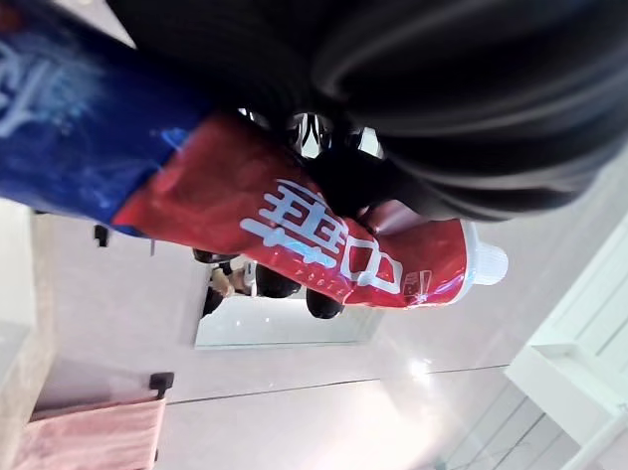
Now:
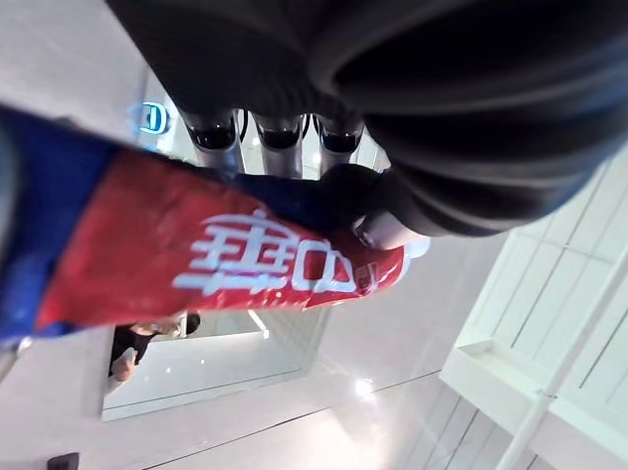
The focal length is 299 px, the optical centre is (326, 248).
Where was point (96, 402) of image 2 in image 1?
[191, 333]
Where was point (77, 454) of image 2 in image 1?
[172, 374]
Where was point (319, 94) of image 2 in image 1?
on the gripper
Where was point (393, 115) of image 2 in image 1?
on the gripper
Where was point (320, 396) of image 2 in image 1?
[377, 367]
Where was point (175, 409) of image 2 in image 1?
[250, 352]
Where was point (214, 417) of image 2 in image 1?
[280, 365]
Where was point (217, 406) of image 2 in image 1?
[284, 356]
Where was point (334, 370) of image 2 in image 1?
[393, 344]
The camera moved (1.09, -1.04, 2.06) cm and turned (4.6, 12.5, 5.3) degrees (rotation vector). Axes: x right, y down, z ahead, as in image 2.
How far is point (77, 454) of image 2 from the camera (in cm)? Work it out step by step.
Match in image 1: (172, 374)
Lens distortion: small
Corrected for the turn = (172, 374) rotated by (-4.6, -12.5, -5.3) degrees = (85, 446)
Parallax in x = 85 - 77 = 8 px, too small to triangulate
Depth ≈ 58.2 cm
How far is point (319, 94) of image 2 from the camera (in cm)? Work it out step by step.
Match in image 1: it moves with the camera, so can't triangulate
Depth ≈ 6.8 cm
